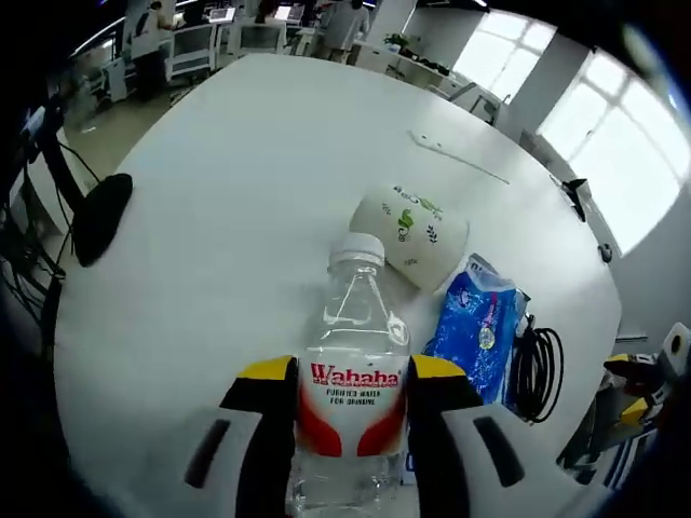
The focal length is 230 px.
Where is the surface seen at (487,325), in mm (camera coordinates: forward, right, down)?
(162, 113, 56)

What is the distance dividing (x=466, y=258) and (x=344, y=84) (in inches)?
19.84

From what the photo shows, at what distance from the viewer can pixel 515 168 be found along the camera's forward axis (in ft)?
1.81

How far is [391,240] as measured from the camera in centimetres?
16.1

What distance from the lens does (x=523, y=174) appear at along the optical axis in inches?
22.33

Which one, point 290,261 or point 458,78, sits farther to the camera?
point 458,78

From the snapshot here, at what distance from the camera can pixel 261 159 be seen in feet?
0.73

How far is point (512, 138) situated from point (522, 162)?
2.608ft

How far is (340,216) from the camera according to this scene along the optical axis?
21.1cm

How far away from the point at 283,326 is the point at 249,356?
3.2cm

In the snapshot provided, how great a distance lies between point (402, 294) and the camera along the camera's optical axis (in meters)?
0.19

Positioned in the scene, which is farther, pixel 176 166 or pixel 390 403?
pixel 176 166

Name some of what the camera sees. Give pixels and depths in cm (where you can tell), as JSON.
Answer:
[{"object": "thin white strip", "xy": [459, 157], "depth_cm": 39.2}, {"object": "black cable coil", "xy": [540, 362]}, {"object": "blue packet", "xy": [481, 329], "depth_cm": 16.0}, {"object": "black mouse", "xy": [99, 216]}, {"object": "paper cup", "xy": [408, 235], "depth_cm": 15.5}, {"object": "clear water bottle", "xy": [353, 356]}]

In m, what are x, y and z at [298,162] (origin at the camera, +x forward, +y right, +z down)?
(0.235, -0.060, -0.107)

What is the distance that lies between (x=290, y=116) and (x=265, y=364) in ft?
1.10

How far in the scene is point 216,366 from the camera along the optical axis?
0.12 meters

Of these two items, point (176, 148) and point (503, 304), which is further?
point (176, 148)

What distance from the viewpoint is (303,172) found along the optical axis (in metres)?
0.23
